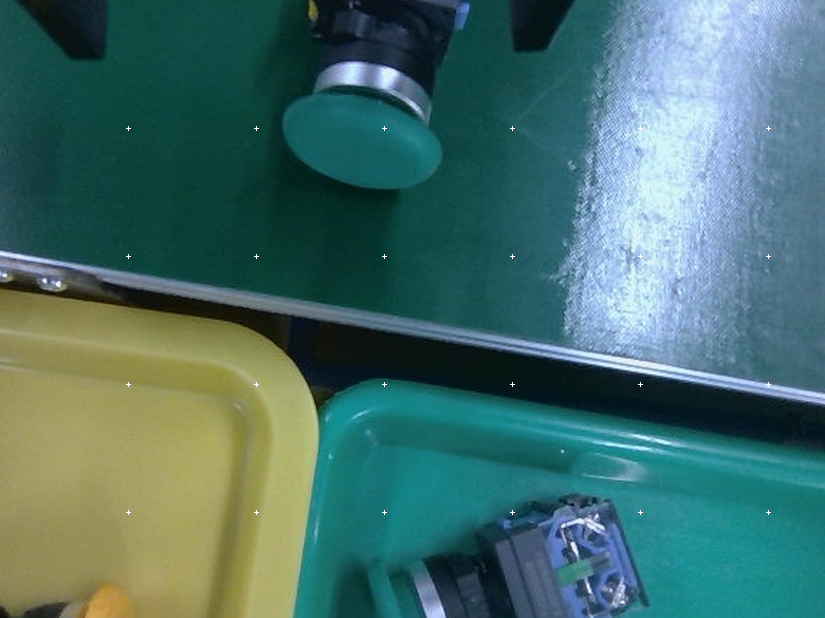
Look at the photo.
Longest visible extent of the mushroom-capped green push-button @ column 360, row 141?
Around 0.041 m long.
